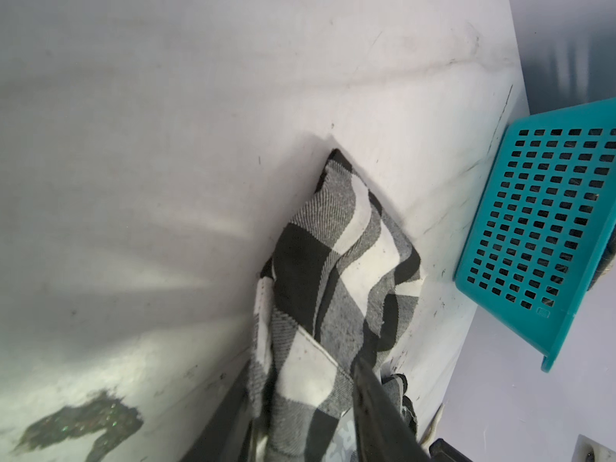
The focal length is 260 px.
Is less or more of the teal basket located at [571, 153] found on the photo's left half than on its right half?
less
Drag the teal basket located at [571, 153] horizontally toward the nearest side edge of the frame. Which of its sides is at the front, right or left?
right
